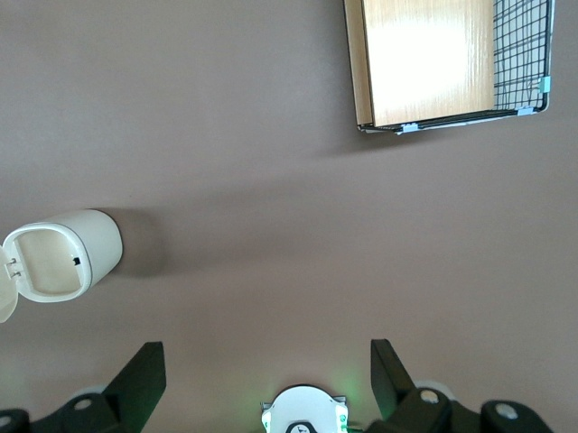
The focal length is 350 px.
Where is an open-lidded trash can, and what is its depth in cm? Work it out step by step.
Pixel: (55, 257)
Edge pixels: (41, 221), (67, 299)
Apparent span = sqrt((67 - 41)**2 + (299 - 221)**2) = 82 px
Real span ~ 13.2 cm
Distance = focal length * real span / apparent span = 350 * 13.2 / 82 = 56.3 cm
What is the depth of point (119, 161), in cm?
63.4
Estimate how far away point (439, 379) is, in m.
0.736
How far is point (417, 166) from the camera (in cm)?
62.3
